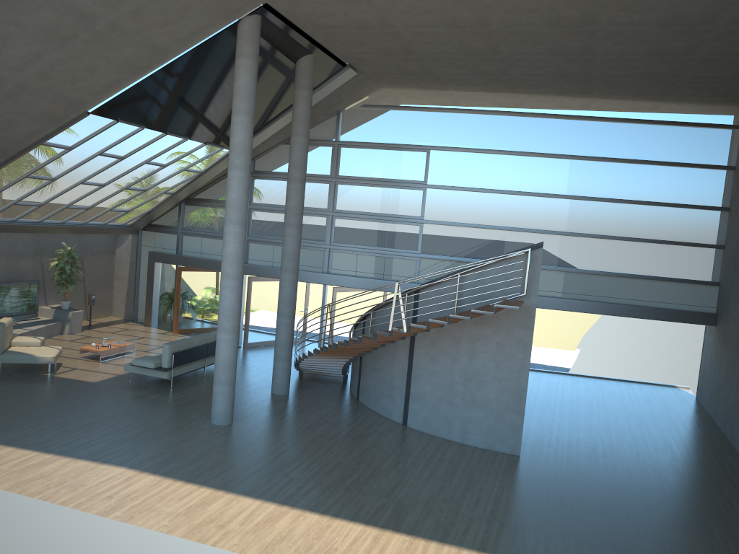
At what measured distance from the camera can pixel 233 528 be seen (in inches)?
295

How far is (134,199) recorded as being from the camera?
55.8 feet

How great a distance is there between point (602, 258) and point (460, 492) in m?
8.67

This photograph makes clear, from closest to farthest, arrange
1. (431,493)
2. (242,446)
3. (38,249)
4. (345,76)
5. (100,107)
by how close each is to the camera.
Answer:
(431,493), (242,446), (100,107), (345,76), (38,249)

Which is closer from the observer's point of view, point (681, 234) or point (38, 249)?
point (681, 234)

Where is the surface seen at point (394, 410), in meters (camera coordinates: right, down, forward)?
(0.47, 2.53, 12.14)

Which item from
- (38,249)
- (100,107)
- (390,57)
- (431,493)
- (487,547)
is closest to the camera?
(487,547)

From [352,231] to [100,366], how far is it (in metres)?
6.89

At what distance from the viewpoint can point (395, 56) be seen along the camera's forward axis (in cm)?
1308

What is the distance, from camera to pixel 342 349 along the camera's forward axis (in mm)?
12076

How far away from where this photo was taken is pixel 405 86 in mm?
15743

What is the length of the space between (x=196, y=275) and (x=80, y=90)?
28.4 ft

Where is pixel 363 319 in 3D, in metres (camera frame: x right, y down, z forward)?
(-0.13, 0.88, 13.32)

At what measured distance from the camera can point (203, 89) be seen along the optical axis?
40.7 ft

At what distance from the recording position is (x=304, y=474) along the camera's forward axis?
9.27m

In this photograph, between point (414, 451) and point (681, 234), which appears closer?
point (414, 451)

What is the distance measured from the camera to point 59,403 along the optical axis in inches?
452

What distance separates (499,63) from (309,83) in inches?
151

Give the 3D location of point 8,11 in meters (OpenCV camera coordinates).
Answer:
(-4.64, -3.42, 8.23)

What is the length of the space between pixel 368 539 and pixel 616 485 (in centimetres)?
452

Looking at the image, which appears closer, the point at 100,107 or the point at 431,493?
the point at 431,493

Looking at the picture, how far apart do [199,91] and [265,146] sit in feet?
15.7

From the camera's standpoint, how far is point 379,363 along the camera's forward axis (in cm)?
1256
